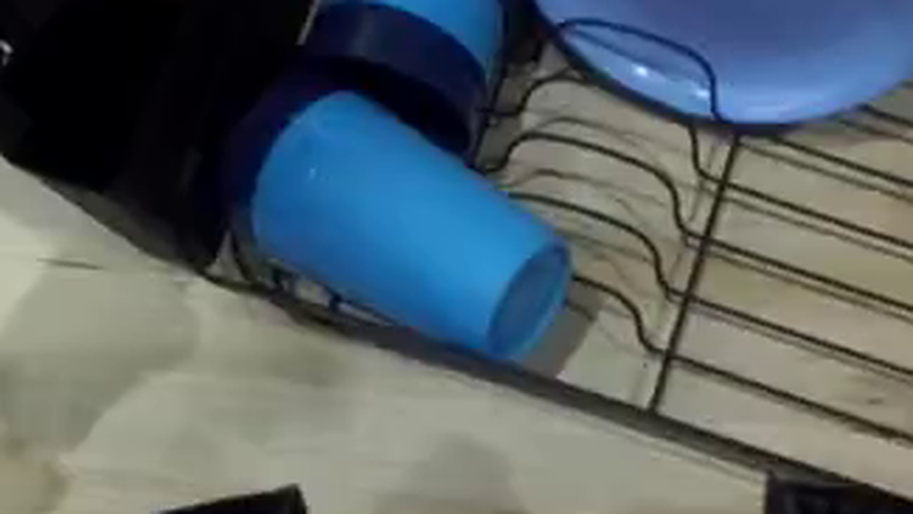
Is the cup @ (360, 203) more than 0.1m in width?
No.

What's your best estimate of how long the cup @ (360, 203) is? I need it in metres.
0.134m.

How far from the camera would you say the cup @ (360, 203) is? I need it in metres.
0.365m.

